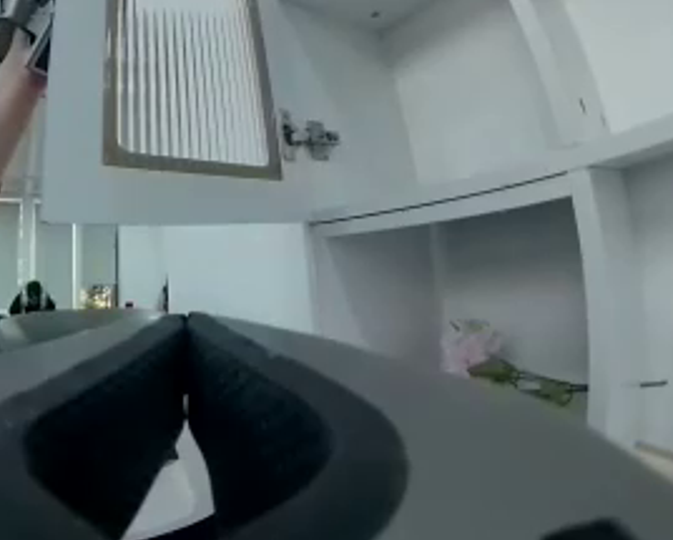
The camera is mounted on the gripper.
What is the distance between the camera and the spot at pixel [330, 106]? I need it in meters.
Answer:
0.474 meters
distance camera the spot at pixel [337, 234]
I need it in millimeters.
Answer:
428 millimeters
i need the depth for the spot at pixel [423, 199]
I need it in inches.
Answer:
13.7 inches
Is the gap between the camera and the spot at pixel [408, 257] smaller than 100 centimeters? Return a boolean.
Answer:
True
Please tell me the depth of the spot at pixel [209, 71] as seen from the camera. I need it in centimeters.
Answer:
34.5 centimeters
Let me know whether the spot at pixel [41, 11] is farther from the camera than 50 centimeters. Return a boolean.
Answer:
False
